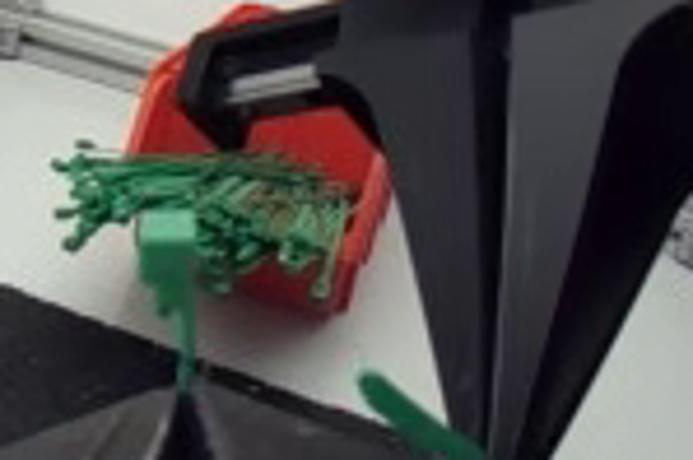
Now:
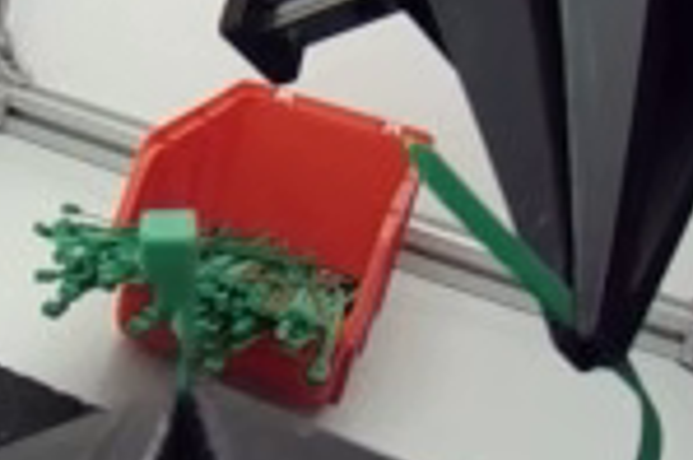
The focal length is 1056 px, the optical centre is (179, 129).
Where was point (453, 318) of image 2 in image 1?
hidden
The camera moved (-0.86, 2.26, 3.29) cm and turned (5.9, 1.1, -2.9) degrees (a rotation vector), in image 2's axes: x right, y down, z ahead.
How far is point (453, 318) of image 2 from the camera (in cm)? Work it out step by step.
Same point in image 1: hidden, so can't triangulate
Depth ≈ 73.6 cm
